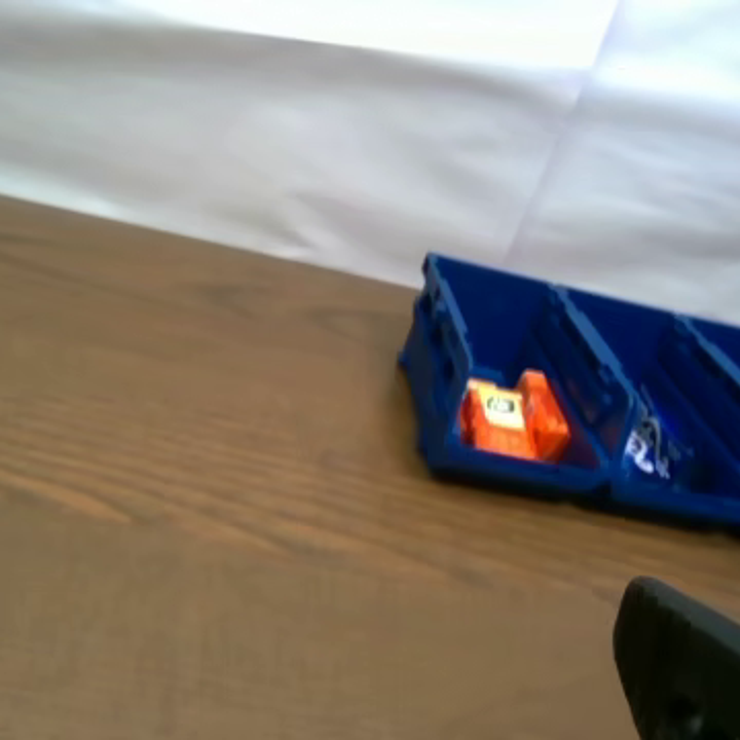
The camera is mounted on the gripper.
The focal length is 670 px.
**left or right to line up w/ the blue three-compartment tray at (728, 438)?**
right

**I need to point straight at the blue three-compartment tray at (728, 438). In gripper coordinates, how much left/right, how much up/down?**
right 10.2 inches, down 5.8 inches

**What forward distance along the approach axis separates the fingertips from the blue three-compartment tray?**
~11.6 inches

